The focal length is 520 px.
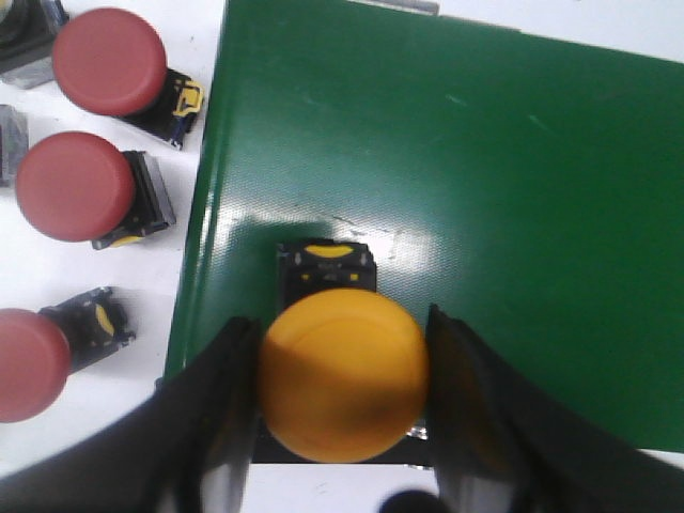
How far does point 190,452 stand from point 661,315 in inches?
7.61

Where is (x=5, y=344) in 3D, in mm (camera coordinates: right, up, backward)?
(-113, -37, -176)

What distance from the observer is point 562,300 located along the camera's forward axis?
199mm

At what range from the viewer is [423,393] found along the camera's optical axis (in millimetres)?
121

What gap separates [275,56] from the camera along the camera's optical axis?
0.192 metres

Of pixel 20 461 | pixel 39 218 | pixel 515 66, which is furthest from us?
pixel 20 461

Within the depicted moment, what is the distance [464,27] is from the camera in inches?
7.79

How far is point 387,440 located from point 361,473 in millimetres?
163

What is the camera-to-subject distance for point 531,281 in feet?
0.651

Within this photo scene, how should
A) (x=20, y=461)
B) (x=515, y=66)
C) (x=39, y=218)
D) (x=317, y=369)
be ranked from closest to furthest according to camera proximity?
(x=317, y=369)
(x=39, y=218)
(x=515, y=66)
(x=20, y=461)

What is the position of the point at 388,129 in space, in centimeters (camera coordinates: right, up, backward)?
(1.7, 3.8, -19.5)

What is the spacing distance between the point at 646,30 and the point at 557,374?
192mm

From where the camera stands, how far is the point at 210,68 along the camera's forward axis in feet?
0.835

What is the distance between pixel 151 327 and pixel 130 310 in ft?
0.042

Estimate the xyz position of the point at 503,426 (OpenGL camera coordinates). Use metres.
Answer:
(0.024, -0.029, -0.079)

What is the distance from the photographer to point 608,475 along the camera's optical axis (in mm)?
63

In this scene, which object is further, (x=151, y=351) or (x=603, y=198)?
(x=151, y=351)

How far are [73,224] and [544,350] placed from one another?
0.573ft

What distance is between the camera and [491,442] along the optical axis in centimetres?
8.2

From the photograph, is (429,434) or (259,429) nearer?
(429,434)

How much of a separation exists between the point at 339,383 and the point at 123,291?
0.174 m

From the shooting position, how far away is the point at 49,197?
178mm

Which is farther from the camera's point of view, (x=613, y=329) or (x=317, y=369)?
(x=613, y=329)
